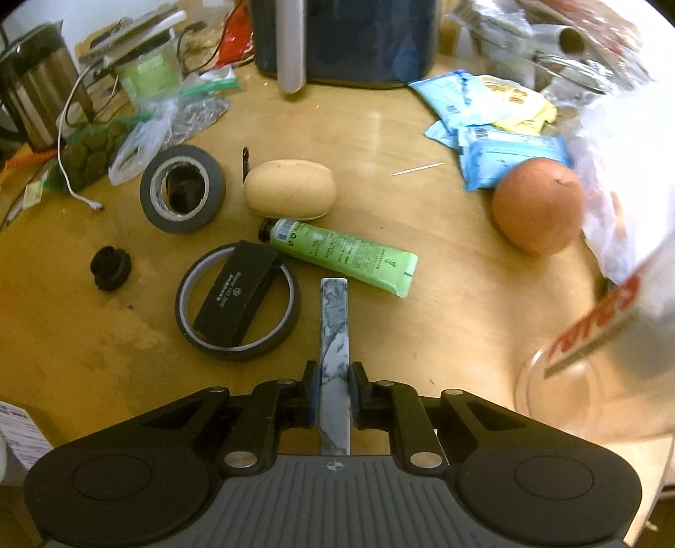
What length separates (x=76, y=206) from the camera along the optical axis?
11.13 inches

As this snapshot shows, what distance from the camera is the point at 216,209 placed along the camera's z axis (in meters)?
0.231

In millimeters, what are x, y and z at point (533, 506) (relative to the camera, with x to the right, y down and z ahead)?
(35, 37, 38)

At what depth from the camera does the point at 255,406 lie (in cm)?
8.2

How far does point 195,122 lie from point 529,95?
1.329 feet

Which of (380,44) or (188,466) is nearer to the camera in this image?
(188,466)

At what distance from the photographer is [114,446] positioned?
0.051m

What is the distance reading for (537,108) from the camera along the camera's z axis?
26.1 centimetres

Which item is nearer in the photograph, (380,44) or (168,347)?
(168,347)

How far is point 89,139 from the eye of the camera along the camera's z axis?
272 mm

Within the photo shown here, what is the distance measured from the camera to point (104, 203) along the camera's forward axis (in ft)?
0.911

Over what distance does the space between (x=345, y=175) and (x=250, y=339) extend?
165mm

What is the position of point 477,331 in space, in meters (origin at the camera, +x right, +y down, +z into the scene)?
(0.096, 0.025, 0.198)

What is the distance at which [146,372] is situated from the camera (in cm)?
19.1

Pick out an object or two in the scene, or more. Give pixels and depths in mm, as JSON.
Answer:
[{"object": "flat marbled grey-and-white bar", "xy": [334, 321], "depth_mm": 145}, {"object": "grey tape roll", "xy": [182, 189], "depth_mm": 232}, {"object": "wooden tabletop", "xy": [380, 127], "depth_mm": 308}, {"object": "orange fruit", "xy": [538, 205], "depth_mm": 186}, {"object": "black clip-like block", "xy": [234, 291], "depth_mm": 194}, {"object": "green tube", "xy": [342, 255], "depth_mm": 208}]

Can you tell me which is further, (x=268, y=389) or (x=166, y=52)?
(x=166, y=52)

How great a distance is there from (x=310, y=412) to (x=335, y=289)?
72 mm
